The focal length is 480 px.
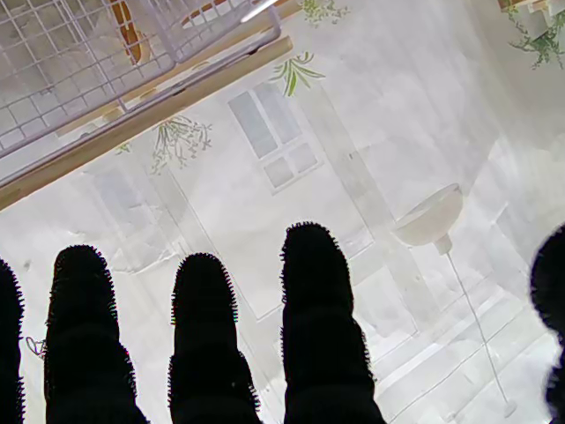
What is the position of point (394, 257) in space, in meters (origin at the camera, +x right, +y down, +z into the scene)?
(0.169, 0.070, 0.784)

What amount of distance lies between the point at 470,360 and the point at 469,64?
493 mm

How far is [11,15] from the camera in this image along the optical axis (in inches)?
22.77

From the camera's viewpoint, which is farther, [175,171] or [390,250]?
[390,250]

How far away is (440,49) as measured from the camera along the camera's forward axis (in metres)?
0.831

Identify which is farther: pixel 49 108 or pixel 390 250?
pixel 390 250

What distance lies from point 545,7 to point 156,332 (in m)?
0.929

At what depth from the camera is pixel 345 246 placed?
751 mm

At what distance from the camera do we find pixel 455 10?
85.1 centimetres

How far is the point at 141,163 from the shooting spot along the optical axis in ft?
2.103

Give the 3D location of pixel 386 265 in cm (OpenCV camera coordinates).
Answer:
(15.6, 8.2, 77.8)

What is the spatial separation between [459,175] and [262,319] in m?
0.404

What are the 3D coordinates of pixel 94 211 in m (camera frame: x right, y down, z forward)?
(-0.253, -0.001, 0.621)

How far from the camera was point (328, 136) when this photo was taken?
739 mm

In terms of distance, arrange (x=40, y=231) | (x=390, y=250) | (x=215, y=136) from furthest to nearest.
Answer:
(x=390, y=250) → (x=215, y=136) → (x=40, y=231)

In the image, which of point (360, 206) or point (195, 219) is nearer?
point (195, 219)

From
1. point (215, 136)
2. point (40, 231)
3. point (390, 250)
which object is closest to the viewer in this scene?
point (40, 231)

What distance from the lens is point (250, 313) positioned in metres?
0.699

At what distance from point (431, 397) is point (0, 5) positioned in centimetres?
86.0

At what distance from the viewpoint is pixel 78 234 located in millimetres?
613

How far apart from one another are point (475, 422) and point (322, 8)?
2.333 ft

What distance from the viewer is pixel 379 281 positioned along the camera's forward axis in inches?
30.48

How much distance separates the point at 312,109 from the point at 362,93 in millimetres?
90
